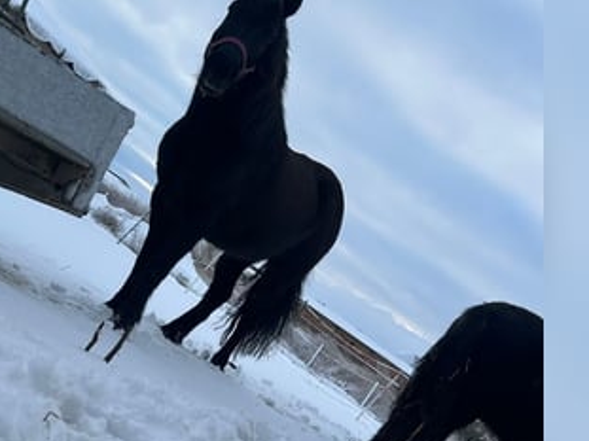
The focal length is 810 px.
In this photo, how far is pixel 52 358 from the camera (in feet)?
7.74

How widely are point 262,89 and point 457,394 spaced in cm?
257

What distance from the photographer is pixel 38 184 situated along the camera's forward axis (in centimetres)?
490

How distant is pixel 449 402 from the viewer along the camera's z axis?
5753 millimetres

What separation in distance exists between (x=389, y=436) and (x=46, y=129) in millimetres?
3229

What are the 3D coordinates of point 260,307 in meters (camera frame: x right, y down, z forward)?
(-0.28, 0.70, 6.52)

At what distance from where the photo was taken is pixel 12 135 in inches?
166

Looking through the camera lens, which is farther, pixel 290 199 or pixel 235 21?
pixel 290 199

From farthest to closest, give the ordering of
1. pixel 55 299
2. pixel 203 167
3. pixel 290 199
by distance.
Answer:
pixel 290 199, pixel 203 167, pixel 55 299

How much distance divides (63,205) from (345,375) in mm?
8500

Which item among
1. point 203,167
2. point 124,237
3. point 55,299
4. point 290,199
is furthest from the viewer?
point 124,237

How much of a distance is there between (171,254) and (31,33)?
1.50 m

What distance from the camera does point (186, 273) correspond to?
1523cm

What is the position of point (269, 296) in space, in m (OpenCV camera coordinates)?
(-0.21, 0.61, 6.59)

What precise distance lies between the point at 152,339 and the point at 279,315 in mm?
1723

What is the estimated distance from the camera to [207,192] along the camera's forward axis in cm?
487

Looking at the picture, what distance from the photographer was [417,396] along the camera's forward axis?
5864mm

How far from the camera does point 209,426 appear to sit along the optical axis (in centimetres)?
276

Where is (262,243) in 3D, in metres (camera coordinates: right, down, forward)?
(-0.24, 0.17, 5.92)

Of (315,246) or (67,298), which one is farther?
(315,246)

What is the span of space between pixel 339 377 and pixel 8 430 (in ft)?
35.7

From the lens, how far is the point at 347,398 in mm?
11311

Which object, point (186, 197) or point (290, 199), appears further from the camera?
point (290, 199)
